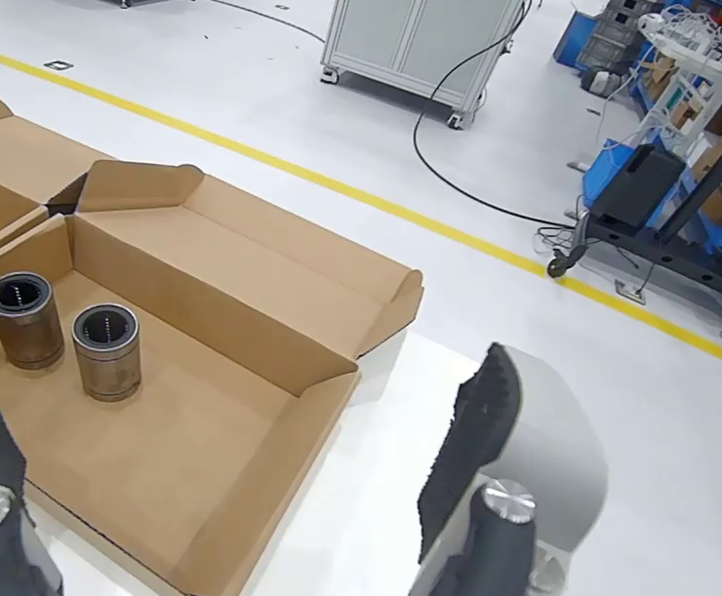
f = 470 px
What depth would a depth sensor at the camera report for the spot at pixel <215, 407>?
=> The spot at pixel <215, 407> sits about 1.3 feet away.
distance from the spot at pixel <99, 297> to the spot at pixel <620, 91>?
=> It's about 17.2 feet.
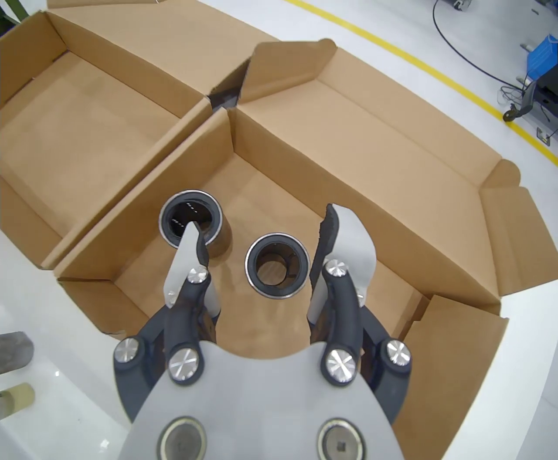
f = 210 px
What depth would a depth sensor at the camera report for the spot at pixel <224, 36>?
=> The spot at pixel <224, 36> sits about 1.1 feet away.
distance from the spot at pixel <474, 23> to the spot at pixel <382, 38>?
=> It's about 3.7 feet.
